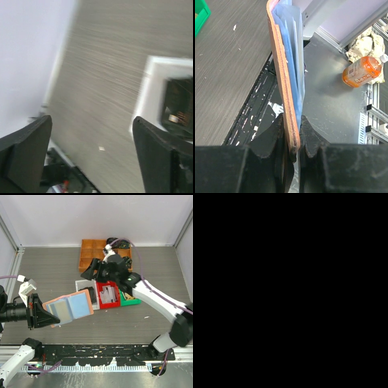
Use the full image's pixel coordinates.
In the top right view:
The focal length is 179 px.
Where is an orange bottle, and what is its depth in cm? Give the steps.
Position in the image: (361, 72)
Endpoints: (344, 82), (387, 56)
Apparent size = sqrt((387 - 344)^2 + (82 - 56)^2) = 50 px
True size: about 20.0 cm
Depth = focal length * true size / apparent size = 179 * 20.0 / 50 = 71.6 cm
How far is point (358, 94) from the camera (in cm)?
84.0
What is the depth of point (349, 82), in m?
0.793
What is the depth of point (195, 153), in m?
0.034
